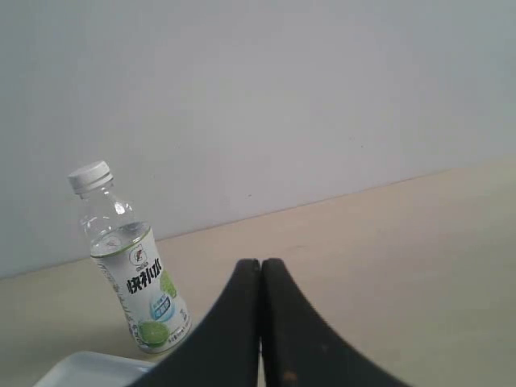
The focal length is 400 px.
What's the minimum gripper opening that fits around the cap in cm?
2.5 centimeters
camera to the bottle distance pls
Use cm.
43.1 centimeters
